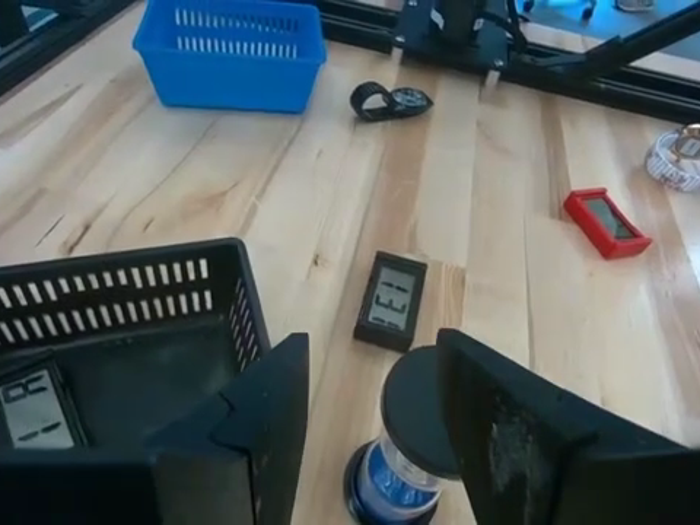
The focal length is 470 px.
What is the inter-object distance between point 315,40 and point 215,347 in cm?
30.4

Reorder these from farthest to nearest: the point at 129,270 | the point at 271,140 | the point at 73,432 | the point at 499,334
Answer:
the point at 271,140, the point at 499,334, the point at 129,270, the point at 73,432

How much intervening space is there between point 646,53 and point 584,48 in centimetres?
14.1

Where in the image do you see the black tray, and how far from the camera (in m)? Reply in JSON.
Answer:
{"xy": [83, 305], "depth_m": 0.241}

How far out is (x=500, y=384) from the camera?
7.7 centimetres

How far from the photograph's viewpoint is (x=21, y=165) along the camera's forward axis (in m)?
0.340

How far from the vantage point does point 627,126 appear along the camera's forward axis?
0.505 metres

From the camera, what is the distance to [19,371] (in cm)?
22.8

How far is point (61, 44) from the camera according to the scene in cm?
44.3

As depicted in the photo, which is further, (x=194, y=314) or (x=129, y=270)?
(x=194, y=314)

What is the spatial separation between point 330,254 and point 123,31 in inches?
14.37

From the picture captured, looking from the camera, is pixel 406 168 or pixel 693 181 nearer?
pixel 406 168

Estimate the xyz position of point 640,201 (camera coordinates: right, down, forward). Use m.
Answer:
(0.255, -0.053, 0.421)

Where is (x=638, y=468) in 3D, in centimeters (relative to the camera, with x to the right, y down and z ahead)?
(2.8, 2.0, 4.7)

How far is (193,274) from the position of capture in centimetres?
25.5

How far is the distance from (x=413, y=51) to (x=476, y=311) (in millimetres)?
327

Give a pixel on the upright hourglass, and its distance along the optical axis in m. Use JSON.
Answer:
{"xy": [407, 436], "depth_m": 0.148}

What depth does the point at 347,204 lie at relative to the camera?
0.363 m

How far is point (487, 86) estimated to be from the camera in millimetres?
516
